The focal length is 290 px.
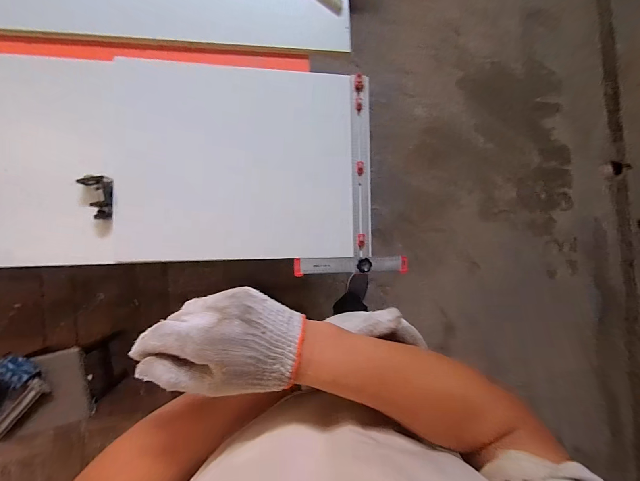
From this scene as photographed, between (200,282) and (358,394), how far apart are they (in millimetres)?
1315

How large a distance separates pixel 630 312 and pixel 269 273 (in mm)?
1961

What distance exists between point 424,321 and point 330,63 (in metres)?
1.41

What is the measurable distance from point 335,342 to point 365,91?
0.91 m

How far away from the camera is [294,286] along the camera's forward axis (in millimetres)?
1439

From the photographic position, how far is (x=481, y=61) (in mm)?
1545

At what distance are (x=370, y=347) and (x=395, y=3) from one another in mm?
2037

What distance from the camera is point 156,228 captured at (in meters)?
0.94

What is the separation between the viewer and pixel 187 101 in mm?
915

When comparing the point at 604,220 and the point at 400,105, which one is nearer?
the point at 400,105

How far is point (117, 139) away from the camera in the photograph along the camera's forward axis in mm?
840

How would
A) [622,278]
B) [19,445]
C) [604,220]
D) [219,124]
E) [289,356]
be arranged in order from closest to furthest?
1. [289,356]
2. [219,124]
3. [19,445]
4. [622,278]
5. [604,220]

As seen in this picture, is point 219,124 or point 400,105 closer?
point 219,124

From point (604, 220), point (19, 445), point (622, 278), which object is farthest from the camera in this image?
point (604, 220)

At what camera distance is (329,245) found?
3.326 ft

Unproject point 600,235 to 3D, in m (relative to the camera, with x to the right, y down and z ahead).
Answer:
(1.875, -0.036, 1.927)

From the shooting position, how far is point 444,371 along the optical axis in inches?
11.39

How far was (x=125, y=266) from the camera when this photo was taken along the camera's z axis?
135.7 cm

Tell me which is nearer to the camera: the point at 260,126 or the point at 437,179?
the point at 260,126

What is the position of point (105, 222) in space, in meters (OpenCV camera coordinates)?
(-0.633, -0.053, 0.850)

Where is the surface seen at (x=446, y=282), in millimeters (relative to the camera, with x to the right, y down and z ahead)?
(665, 219, 1516)

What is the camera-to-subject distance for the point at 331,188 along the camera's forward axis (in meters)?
1.00

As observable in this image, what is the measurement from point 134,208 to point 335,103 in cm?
72.4
